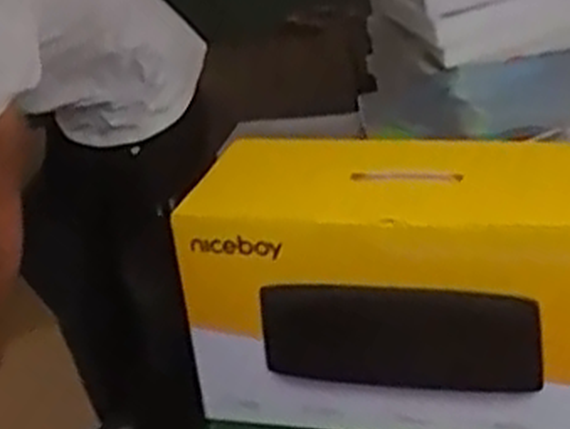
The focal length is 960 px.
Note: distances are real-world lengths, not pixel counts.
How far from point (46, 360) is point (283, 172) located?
113.6cm

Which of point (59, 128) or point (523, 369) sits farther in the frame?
point (59, 128)

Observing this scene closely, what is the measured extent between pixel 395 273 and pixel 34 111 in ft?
4.336

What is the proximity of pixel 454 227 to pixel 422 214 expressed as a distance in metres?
0.068

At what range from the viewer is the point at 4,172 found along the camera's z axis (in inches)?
75.15

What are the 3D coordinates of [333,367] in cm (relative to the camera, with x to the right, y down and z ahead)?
(4.8, 15.1, 94.8)

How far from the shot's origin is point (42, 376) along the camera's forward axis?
2.035m

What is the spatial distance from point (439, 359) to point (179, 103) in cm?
109.5

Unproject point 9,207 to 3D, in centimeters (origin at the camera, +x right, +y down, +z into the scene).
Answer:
(-54.5, -1.3, 193.0)

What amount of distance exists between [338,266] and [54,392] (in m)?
1.288

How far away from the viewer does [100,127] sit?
2.006 meters

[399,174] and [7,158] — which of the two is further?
[7,158]

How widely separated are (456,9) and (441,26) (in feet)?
0.184

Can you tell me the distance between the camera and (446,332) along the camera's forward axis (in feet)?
2.908

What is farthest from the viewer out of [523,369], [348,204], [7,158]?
[7,158]

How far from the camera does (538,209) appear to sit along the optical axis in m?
0.852

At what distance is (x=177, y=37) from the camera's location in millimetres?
1930

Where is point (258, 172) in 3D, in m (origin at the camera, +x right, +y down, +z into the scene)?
(-0.030, -0.048, 1.092)

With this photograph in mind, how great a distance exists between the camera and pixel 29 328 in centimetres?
204.5

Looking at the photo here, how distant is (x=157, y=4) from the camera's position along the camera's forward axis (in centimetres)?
194.4

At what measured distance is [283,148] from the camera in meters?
1.083

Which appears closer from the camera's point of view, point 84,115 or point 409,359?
point 409,359

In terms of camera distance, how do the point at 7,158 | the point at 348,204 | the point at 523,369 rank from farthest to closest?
1. the point at 7,158
2. the point at 348,204
3. the point at 523,369
